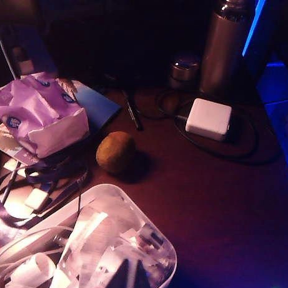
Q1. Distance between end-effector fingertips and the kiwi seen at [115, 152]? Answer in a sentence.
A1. The distance separating the kiwi seen at [115, 152] from the fingertips is 14 inches.

